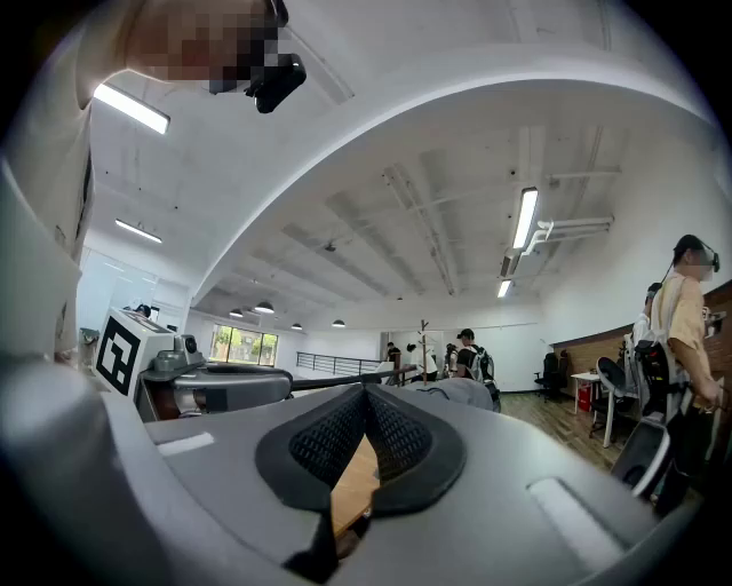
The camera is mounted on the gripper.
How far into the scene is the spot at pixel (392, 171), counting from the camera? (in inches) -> 75.2
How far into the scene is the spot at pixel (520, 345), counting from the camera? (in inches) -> 159.7
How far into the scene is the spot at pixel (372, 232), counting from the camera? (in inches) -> 134.7
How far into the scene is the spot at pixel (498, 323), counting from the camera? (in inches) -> 183.5
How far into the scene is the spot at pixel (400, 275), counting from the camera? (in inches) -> 193.3
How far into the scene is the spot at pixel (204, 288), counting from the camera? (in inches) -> 118.1
